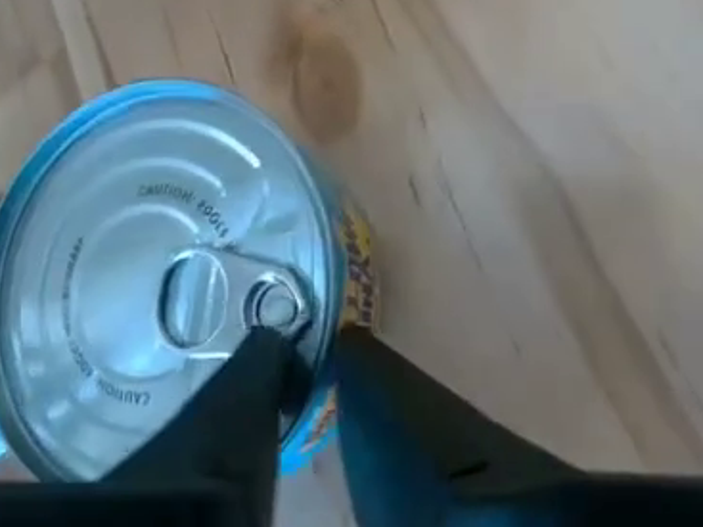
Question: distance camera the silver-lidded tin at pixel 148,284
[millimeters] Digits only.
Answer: 108

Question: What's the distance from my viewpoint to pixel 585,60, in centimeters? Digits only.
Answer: 10.7

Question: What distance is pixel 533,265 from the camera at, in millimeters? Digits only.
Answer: 106

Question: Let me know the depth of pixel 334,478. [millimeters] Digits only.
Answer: 114

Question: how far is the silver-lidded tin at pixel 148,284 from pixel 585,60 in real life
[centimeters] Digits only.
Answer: 8.3

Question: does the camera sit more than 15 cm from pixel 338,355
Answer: no

